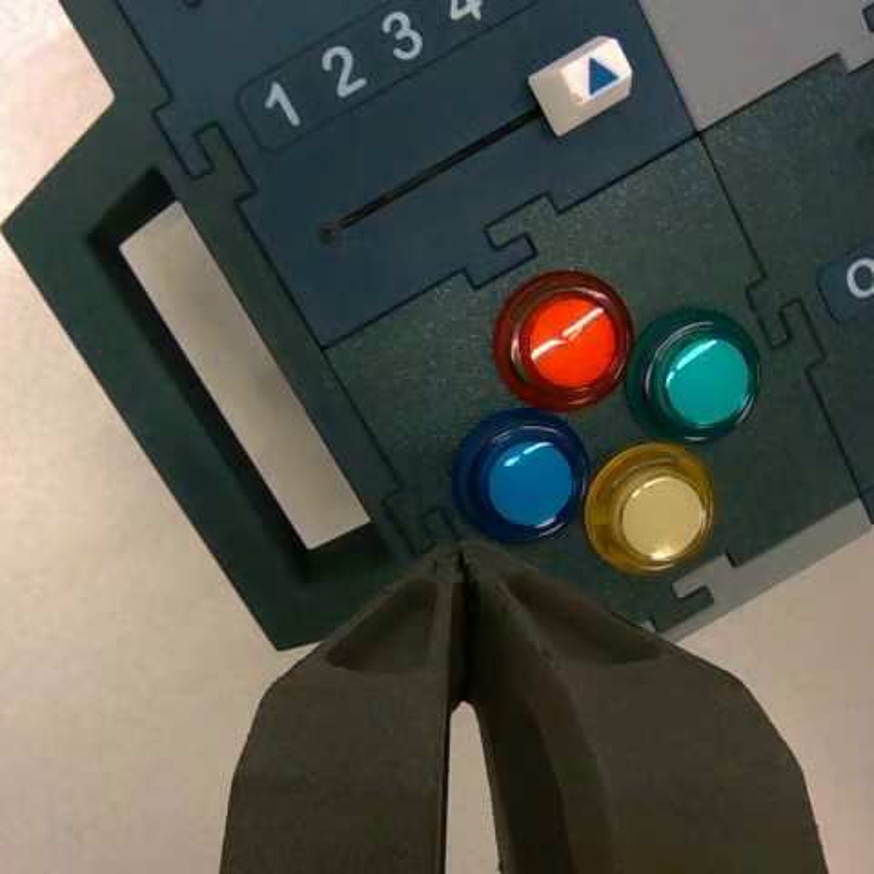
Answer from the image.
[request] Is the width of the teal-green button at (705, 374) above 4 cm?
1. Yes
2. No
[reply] 2
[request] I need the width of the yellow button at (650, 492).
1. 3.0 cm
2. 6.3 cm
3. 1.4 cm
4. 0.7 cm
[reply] 1
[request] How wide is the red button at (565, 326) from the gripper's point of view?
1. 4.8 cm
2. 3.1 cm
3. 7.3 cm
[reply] 2
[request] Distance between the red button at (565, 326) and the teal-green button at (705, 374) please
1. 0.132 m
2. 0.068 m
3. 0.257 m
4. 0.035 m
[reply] 4
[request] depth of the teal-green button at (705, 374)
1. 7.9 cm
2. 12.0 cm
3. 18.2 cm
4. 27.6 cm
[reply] 3
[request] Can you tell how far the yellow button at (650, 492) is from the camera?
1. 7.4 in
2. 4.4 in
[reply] 1
